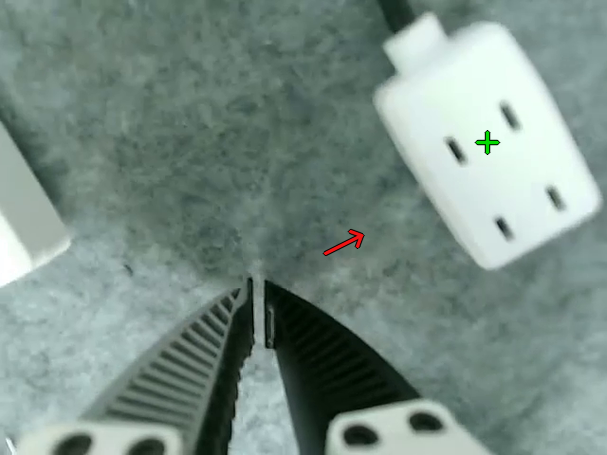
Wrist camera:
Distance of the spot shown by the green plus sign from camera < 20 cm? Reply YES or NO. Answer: YES
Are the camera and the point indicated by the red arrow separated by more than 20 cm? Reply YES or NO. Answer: NO
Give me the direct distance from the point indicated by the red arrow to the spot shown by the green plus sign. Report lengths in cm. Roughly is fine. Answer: 4 cm
